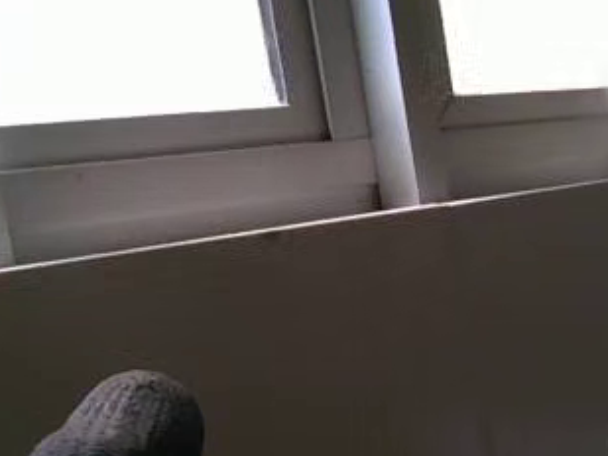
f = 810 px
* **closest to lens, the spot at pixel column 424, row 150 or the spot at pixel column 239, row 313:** the spot at pixel column 239, row 313
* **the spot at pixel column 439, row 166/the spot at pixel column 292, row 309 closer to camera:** the spot at pixel column 292, row 309
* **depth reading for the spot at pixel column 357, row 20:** 39.7cm
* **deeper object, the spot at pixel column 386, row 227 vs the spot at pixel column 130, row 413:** the spot at pixel column 386, row 227
